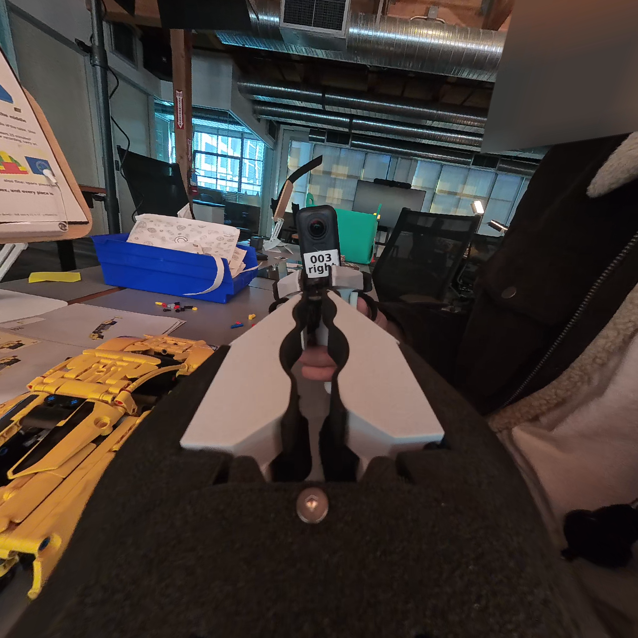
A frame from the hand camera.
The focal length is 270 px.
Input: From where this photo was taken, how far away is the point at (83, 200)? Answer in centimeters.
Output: 45.6 centimeters
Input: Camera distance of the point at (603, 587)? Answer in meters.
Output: 0.170 meters
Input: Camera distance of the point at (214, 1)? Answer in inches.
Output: 24.4 inches
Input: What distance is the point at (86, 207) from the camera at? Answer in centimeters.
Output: 45.9 centimeters
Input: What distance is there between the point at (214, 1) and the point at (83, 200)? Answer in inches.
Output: 22.8 inches
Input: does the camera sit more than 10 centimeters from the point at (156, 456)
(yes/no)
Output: No
